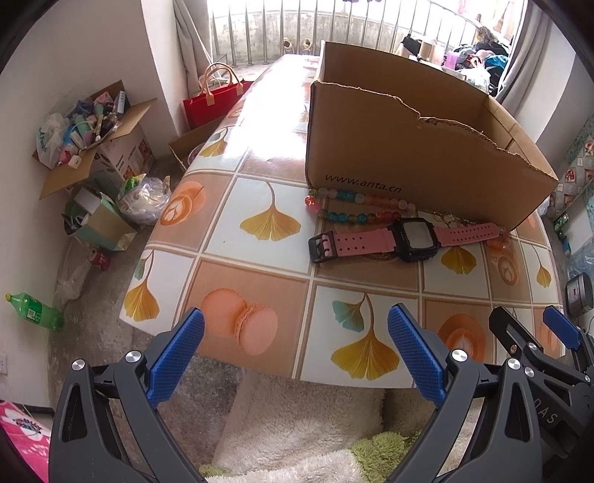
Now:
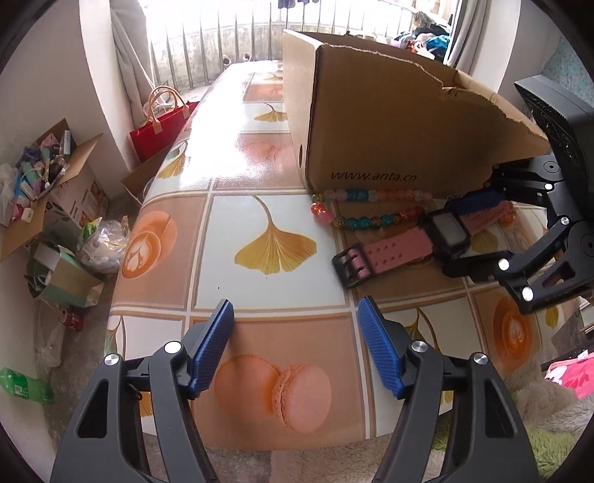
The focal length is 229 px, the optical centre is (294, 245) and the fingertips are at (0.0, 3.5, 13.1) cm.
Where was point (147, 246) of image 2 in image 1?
[182, 205]
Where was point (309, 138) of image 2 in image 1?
[307, 147]
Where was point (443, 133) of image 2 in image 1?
[425, 155]
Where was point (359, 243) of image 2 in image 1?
[333, 231]
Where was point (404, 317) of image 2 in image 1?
[350, 296]
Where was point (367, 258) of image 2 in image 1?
[334, 243]
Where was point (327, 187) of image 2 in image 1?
[322, 185]
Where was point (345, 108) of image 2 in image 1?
[333, 129]
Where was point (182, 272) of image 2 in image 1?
[202, 226]
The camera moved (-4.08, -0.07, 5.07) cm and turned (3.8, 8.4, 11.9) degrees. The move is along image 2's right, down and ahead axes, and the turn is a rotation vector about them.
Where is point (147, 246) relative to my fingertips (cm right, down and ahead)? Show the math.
Match in image 1: (182, 205)
Lens distortion: too large to triangulate
Estimated depth ≈ 14.4 cm
Right of the camera ≈ -10.9 cm
Down from the camera ≈ 0.1 cm
From the fingertips = (right, down, depth) - fingertips = (-10.9, 0.1, 14.4) - (0.0, 3.5, 13.1) = (-10.9, -3.4, 1.3) cm
Would closing now pinch that exact spot? no
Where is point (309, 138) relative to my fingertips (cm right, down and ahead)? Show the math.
Match in image 1: (307, 147)
Lens distortion: small
Without the rotation = (307, 147) rotated by (-3.8, -8.4, -11.9) degrees = (255, 167)
Disparity in x = 255 - 309 = -54 px
Pixels from centre = 255 - 294 = -39 px
Depth = (focal length × move right - pixels from centre × move ahead) / disparity = (229 × (-4.08) - (-39) × 5.07) / (-54) = (-934.32 - (-197.73)) / (-54) = -736.59 / (-54) = 13.6 cm
Right of the camera ≈ 1.0 cm
Down from the camera ≈ -6.9 cm
From the fingertips = (right, down, depth) - fingertips = (1.0, -6.9, 13.6) - (0.0, 3.5, 13.1) = (1.0, -10.4, 0.5) cm
Would closing now pinch that exact spot? no
